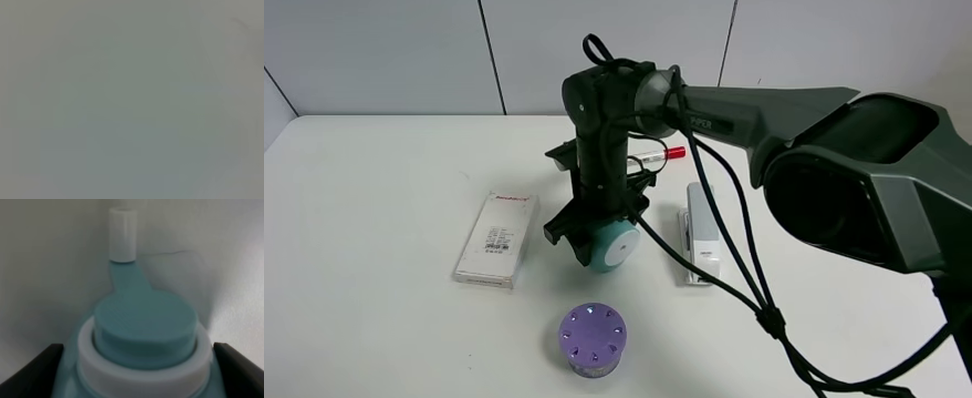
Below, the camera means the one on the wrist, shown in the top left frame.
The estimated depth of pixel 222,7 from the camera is 565 mm.
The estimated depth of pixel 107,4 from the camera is 575 mm.
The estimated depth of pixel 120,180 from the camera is 385 mm.
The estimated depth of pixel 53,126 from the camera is 432 mm.
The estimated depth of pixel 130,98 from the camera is 458 mm.
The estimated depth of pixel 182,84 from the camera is 471 mm.
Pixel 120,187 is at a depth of 379 mm.
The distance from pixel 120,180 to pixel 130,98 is 116 mm.
